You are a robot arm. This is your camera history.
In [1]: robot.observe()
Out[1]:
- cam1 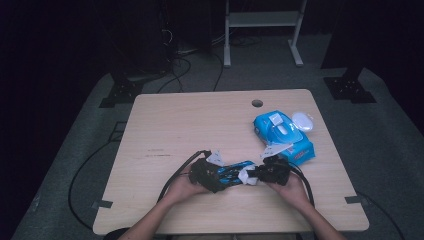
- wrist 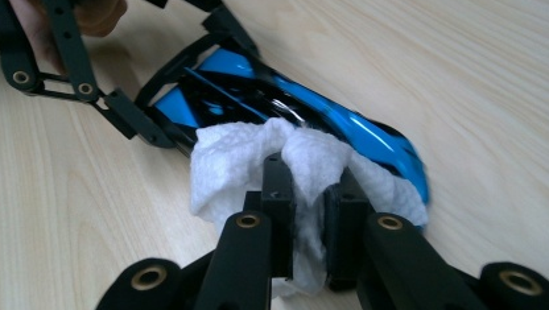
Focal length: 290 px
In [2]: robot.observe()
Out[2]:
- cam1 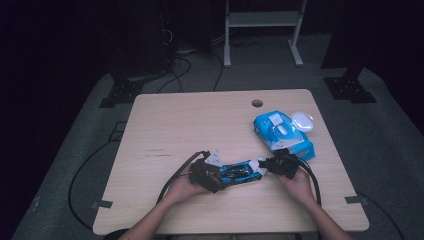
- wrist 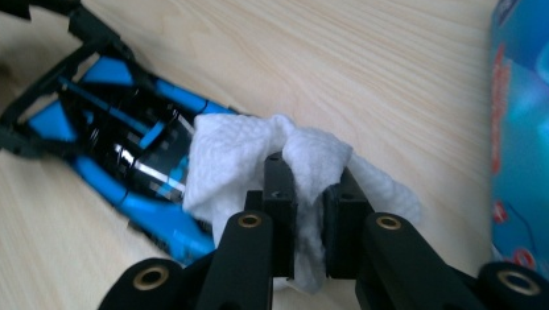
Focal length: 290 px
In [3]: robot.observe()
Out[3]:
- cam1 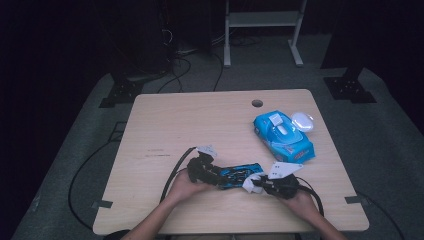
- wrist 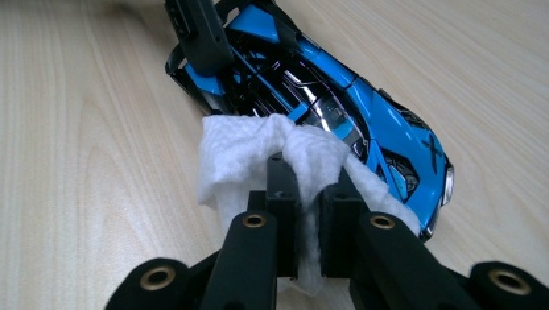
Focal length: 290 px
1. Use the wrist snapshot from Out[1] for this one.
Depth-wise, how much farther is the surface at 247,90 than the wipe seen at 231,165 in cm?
6.0
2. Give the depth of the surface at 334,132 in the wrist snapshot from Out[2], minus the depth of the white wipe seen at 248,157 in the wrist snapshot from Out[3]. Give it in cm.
6.3
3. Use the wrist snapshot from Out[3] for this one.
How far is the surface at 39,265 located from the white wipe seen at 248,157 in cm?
10.4
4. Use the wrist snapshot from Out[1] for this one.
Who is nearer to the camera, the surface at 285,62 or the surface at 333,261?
surface at 333,261
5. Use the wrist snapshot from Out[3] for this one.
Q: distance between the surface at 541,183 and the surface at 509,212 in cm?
3.3
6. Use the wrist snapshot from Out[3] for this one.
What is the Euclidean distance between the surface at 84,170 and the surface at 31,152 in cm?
3.3
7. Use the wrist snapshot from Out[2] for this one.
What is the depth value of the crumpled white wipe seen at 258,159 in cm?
9.0
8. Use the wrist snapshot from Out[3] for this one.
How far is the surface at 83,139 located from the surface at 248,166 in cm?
12.2
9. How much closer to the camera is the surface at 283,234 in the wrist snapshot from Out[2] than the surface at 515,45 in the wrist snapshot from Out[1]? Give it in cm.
9.2
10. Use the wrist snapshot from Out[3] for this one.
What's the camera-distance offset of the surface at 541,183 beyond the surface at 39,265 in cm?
4.4
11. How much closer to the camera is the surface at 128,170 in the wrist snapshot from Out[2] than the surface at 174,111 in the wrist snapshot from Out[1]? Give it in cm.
2.2
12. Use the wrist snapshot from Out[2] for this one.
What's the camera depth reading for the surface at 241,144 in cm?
9.0
